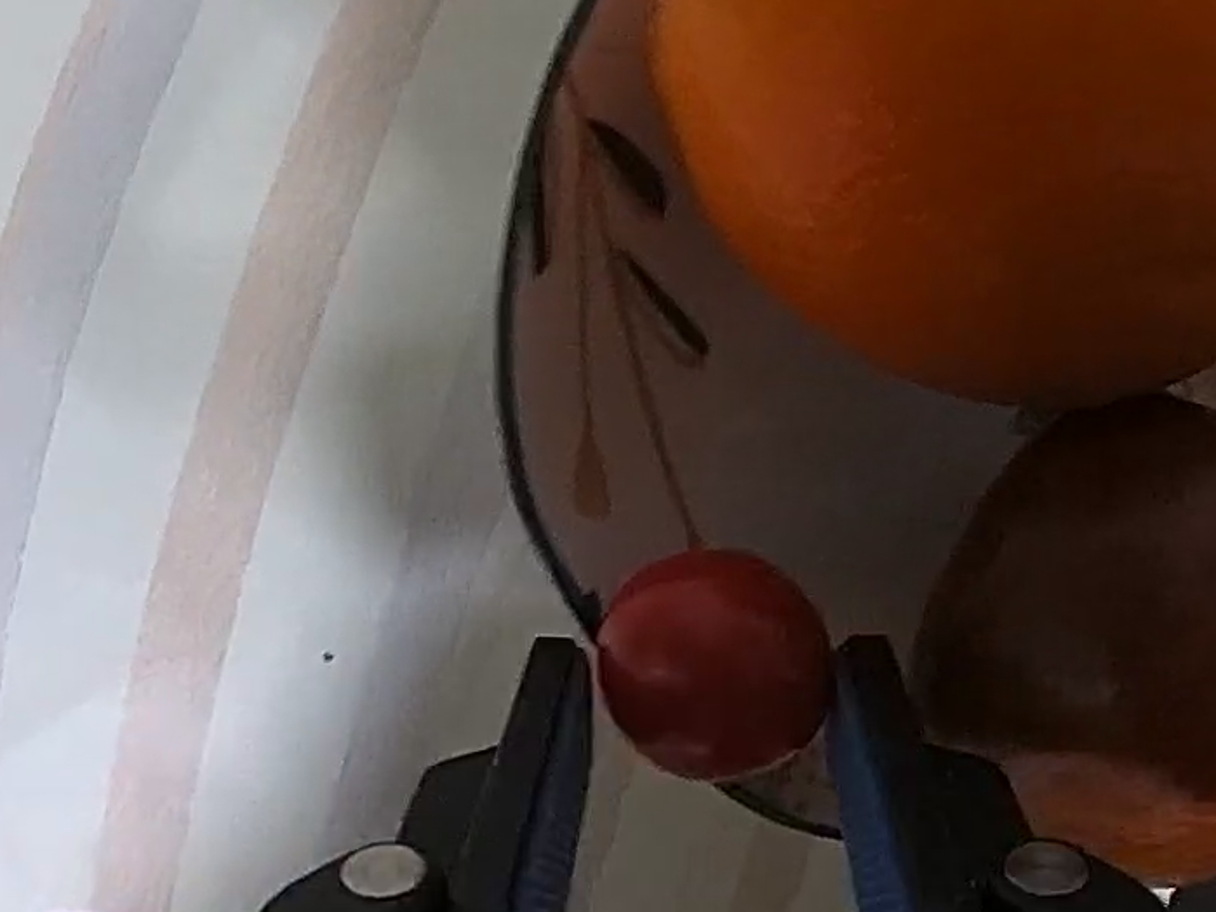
(1) Based on the photo, is the small red fruit seen at <707, 639> narrow enough to grip with fingers that open to 0.4 inches?
a: Yes
b: No
Solution: b
(2) Does the small red fruit seen at <707, 639> need to move down or up in the image so that it reaches the fruit plate seen at <668, 404>?
a: up
b: down
Solution: a
